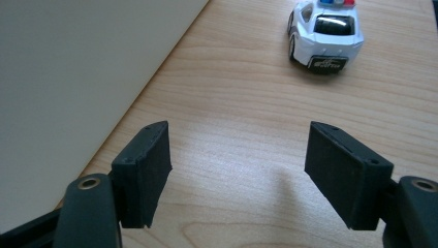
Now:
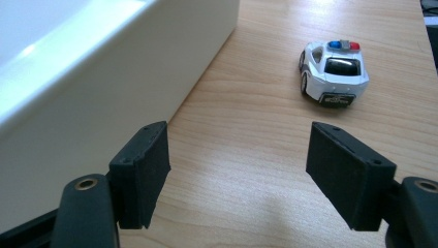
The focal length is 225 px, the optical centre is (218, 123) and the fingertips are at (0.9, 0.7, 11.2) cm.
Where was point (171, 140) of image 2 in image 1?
[144, 112]
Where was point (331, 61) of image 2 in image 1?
[321, 20]
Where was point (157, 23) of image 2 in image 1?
out of view
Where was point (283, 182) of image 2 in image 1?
[266, 155]
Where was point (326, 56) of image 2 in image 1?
[317, 13]
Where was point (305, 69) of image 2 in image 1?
[293, 31]
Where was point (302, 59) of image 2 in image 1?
[290, 21]
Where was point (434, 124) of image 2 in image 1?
[432, 90]
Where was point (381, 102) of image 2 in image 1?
[376, 68]
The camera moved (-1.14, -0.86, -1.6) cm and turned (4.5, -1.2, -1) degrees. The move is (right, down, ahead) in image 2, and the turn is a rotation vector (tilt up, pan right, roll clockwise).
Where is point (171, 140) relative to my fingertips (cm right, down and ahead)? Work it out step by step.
Match in image 1: (144, 112)
Lens distortion: small
Corrected for the turn = (144, 112) rotated by (-4.5, 1.2, 1) degrees = (149, 128)
Disparity in x = 149 - 171 = -22 px
Pixels from centre = 149 - 218 = -69 px
Depth = (focal length · move right - pixels from centre · move ahead) / disparity = (225 · (-1.14) - (-69) · (-1.6)) / (-22) = (-256.5 - 110.4) / (-22) = -366.9 / (-22) = 16.7 cm
Right of the camera = (x - centre x) · depth / focal length = (171 - 218) · 16.7 / 225 = -3.5 cm
Down from the camera = (y - centre y) · depth / focal length = (140 - 123) · 16.7 / 225 = 1.3 cm
From the fingertips = (right, down, depth) - fingertips = (-3.5, 1.3, 16.7) - (0.9, 0.7, 11.2) = (-4.4, 0.6, 5.5) cm
Between the fingers? no
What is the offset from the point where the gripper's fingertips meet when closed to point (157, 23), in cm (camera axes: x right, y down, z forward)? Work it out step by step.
Match in image 1: out of view, so can't triangulate
Estimated depth ≈ 10.9 cm
Right of the camera = (x - centre x) · depth / focal length = (157 - 218) · 10.9 / 225 = -3.0 cm
Down from the camera = (y - centre y) · depth / focal length = (23 - 123) · 10.9 / 225 = -4.8 cm
From the fingertips = (right, down, depth) - fingertips = (-3.0, -4.8, 10.9) - (0.9, 0.7, 11.2) = (-3.9, -5.5, -0.3) cm
Between the fingers? no
